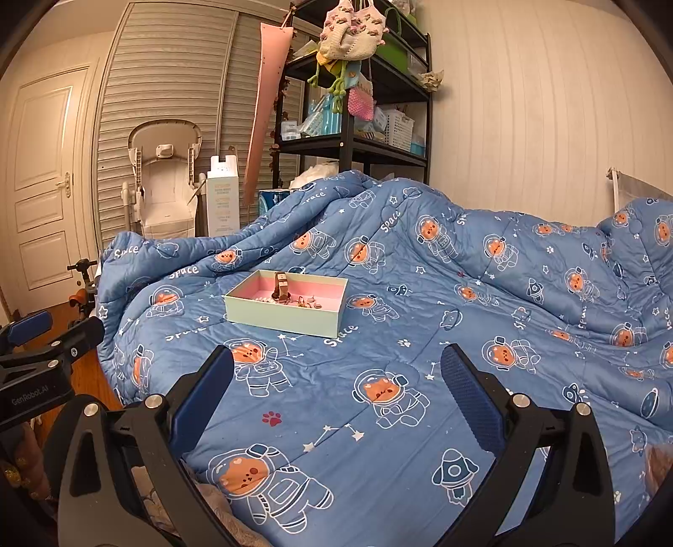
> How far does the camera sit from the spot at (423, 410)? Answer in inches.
10.4 inches
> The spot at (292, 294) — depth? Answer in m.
0.549 metres
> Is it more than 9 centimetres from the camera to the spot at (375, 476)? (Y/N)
Y
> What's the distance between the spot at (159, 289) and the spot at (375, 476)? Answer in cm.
50.5 centimetres
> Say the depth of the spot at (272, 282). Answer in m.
0.551 metres
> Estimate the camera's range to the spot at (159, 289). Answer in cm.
44.6 centimetres
